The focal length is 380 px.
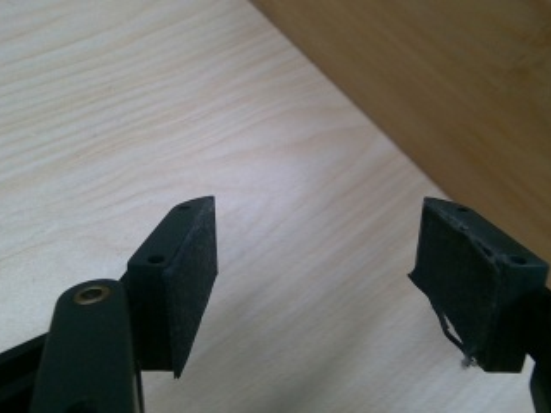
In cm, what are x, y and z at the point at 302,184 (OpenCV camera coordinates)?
(1.0, -0.8, 14.4)

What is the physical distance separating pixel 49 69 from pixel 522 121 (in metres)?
0.186

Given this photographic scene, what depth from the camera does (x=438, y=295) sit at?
3.49 inches

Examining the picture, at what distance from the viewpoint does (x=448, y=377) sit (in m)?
0.111

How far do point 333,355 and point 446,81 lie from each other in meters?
0.096

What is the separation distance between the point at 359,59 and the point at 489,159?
65 millimetres

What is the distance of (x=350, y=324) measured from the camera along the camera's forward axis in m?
0.118

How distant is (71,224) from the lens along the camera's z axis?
0.131 metres

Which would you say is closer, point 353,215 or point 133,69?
point 353,215

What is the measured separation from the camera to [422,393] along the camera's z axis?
109 mm

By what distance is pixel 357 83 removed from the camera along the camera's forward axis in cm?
15.9

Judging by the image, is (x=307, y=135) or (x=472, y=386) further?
(x=307, y=135)

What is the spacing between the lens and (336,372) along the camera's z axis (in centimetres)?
11.1

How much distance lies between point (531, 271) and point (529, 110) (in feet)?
0.194

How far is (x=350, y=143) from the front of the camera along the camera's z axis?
0.156 metres

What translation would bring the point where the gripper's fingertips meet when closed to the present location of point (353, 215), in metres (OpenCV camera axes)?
(0.016, -0.004, 0.025)

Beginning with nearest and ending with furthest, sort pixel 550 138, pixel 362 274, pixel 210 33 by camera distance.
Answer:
pixel 550 138 → pixel 362 274 → pixel 210 33

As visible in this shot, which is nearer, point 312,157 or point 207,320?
point 207,320

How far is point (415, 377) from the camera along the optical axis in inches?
4.37

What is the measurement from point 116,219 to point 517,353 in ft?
0.401

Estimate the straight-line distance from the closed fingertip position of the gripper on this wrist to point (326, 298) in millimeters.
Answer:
25

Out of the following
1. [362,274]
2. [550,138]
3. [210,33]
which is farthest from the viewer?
[210,33]

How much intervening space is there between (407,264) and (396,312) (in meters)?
0.018

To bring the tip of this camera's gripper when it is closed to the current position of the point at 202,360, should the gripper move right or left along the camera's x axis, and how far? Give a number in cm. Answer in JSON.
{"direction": "left", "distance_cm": 3.5}

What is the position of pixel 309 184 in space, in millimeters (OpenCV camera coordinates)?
(13, -8, 144)

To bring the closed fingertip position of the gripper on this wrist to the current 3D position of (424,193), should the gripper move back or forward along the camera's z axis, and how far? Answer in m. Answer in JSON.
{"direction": "forward", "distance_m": 0.032}

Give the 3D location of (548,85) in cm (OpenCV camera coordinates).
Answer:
(7.2, -3.2, 9.5)
